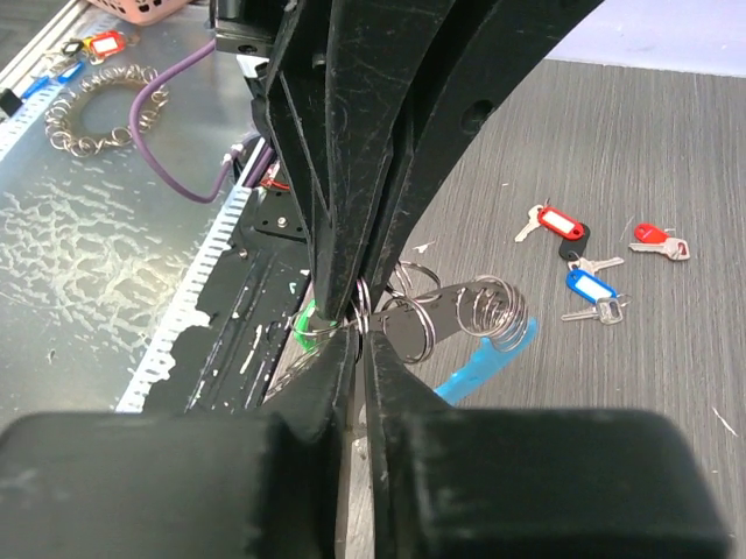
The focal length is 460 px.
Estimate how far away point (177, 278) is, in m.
0.478
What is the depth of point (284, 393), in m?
0.092
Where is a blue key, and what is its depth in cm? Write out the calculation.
Location: (592, 289)
Endpoints: (567, 273), (604, 297)
Span in pixels = √((604 - 567)² + (297 - 273)²) = 44 px
Actual span ≈ 3.9 cm
Depth = focal length × actual span / span in pixels = 460 × 3.9 / 44 = 40.8 cm
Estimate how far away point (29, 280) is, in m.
0.495
